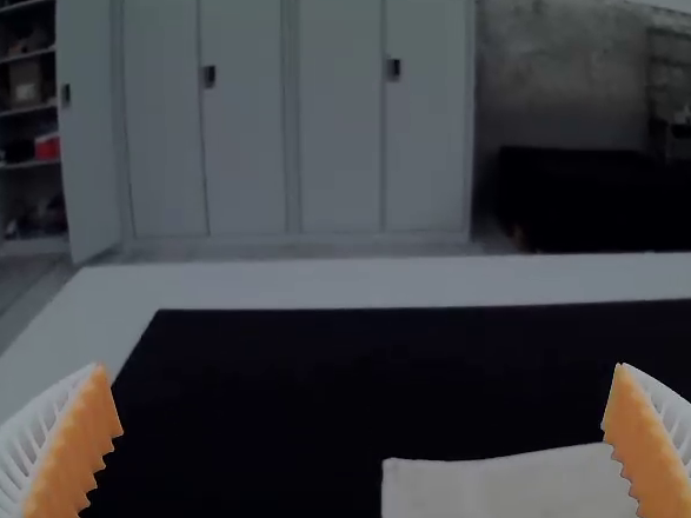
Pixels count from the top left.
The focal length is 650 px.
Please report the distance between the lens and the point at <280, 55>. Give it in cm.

327 cm

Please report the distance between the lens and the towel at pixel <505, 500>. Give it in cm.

49 cm

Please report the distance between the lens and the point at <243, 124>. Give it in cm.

339 cm

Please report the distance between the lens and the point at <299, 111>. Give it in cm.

336 cm

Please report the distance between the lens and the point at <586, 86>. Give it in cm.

367 cm

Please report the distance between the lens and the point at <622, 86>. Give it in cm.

368 cm

